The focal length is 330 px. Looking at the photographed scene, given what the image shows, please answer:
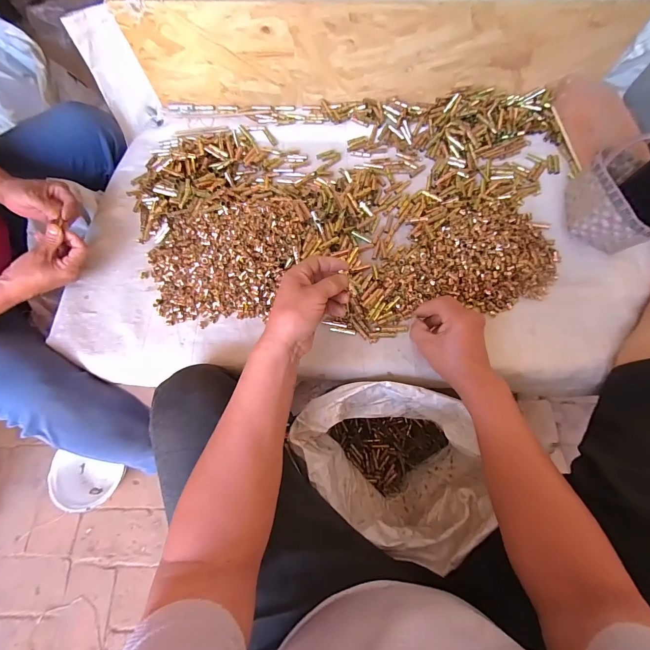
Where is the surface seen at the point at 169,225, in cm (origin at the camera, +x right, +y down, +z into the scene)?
(-28.2, -18.2, 59.6)

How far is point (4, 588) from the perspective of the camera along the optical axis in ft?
2.592

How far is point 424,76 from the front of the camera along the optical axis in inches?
24.34

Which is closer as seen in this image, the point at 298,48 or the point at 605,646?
the point at 605,646

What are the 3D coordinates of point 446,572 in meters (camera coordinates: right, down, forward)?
(0.166, 0.335, 0.459)

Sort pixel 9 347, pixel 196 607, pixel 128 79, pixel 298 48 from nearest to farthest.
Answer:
pixel 196 607 < pixel 9 347 < pixel 298 48 < pixel 128 79

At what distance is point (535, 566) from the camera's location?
1.118 ft

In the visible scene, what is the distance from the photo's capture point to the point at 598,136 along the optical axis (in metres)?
0.565

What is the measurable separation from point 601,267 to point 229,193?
65.0cm

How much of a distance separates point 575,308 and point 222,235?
0.580 m

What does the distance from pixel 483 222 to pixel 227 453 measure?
52.2 cm

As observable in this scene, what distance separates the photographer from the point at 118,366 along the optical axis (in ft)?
1.740

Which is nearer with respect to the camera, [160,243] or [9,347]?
[9,347]

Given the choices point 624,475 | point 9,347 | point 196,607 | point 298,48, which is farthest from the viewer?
point 298,48

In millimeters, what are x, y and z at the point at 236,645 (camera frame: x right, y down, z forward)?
(-66, 237, 257)

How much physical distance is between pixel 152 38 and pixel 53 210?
354mm

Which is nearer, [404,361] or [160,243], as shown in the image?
[404,361]

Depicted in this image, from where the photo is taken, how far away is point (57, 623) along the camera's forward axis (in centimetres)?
76.8

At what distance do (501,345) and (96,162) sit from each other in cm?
85.3

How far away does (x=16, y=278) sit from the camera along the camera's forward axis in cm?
48.9

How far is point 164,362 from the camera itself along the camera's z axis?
52.6cm

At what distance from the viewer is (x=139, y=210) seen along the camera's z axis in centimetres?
62.9

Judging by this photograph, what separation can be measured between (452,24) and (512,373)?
58.3 centimetres
